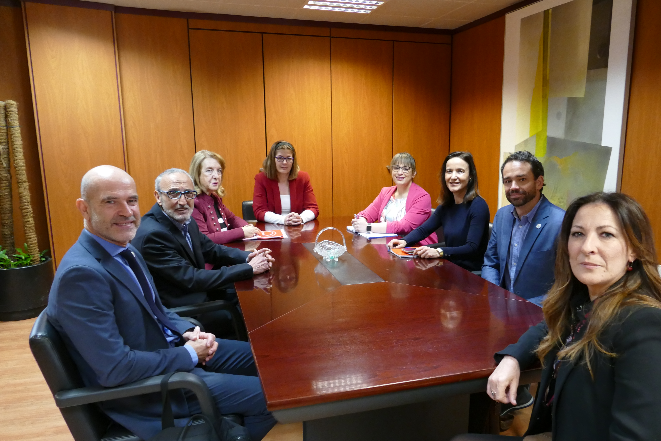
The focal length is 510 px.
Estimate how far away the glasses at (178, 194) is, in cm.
223.5
